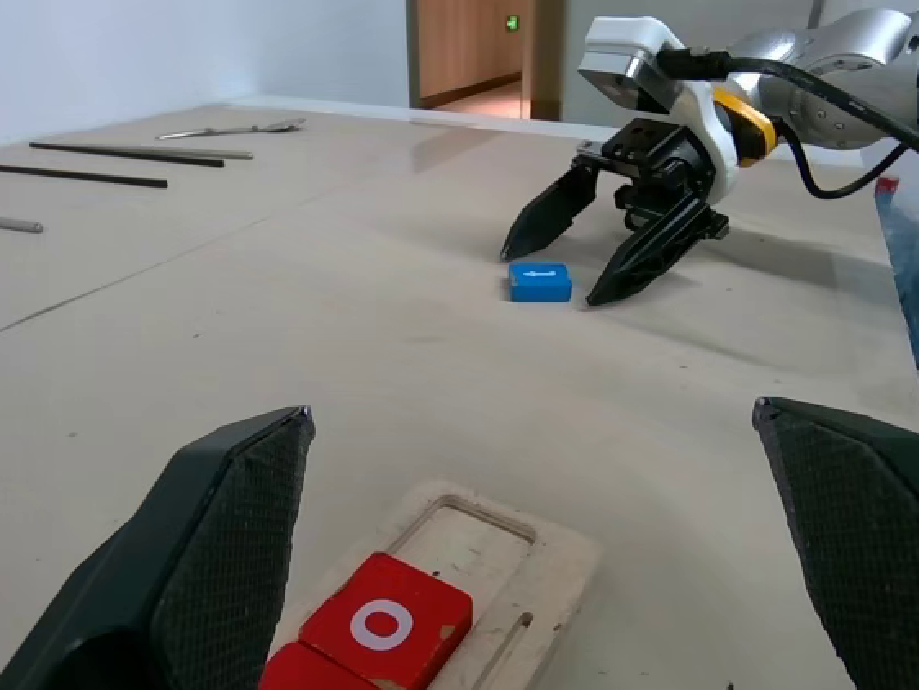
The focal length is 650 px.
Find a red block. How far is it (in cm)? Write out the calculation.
Pixel: (394, 622)
Edges: (344, 587), (444, 664)
Size in pixels = √((444 - 344)² + (664 - 587)²) = 126 px
True size ≈ 3.1 cm
Depth = focal length · true size / size in pixels = 650 · 3.1 / 126 = 16.0 cm
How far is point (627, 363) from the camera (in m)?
0.28
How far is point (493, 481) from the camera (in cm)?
21.9
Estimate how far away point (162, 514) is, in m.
0.07
